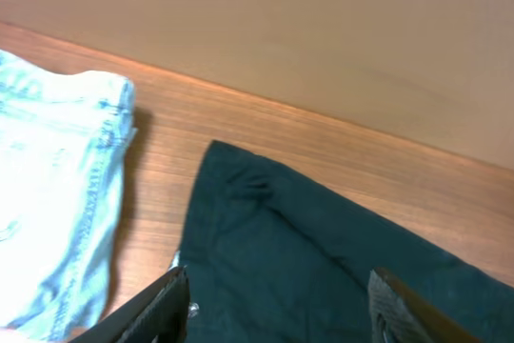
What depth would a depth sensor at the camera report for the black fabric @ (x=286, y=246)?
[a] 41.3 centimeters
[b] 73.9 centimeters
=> a
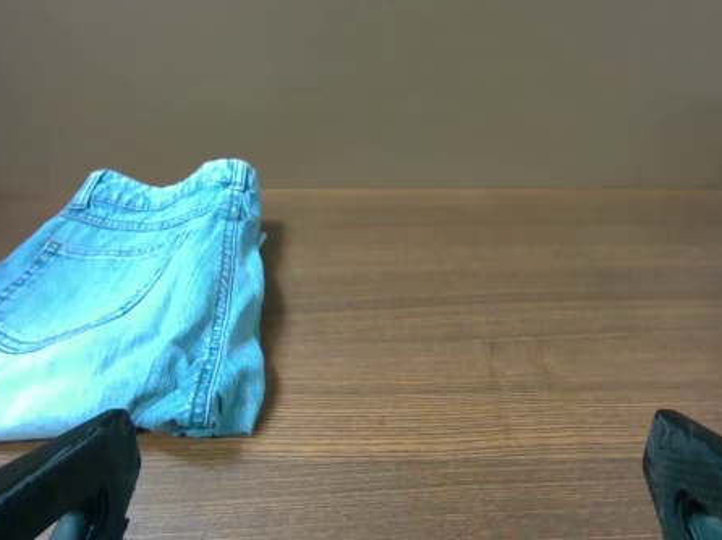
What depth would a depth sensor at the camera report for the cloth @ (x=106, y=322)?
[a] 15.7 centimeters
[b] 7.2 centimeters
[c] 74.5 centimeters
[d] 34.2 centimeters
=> d
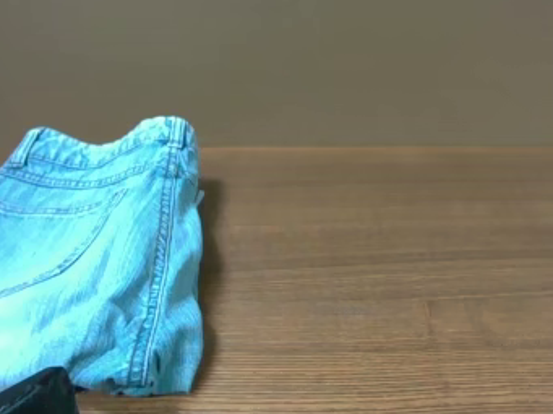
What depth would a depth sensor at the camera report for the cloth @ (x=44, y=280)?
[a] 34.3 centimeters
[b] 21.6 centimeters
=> a
